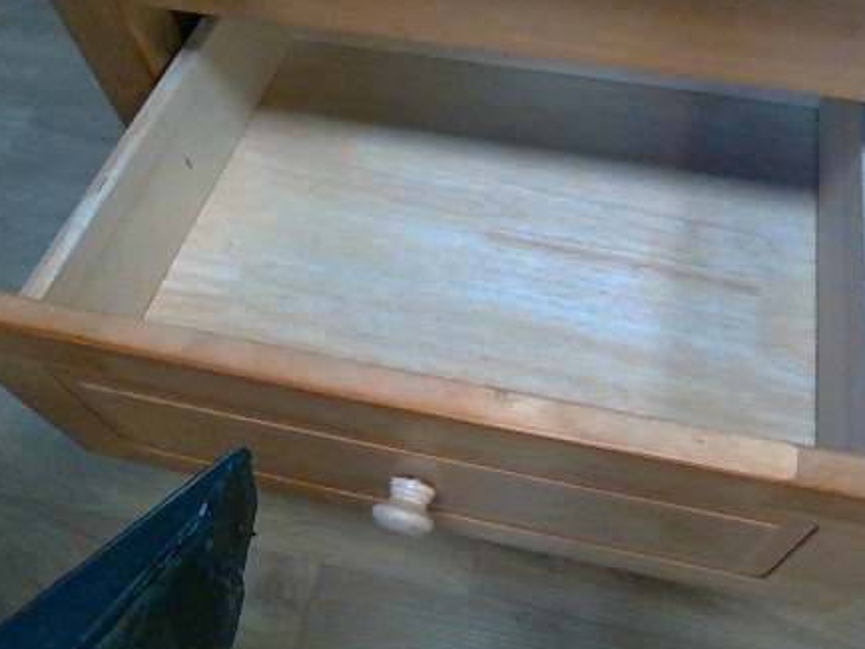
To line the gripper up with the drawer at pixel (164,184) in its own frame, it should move 0.18 m left and 0.08 m down.
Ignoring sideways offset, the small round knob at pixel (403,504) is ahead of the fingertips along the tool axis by 0.15 m.
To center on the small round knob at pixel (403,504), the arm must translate left.
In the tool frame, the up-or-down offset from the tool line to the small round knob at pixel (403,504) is 0.15 m down.
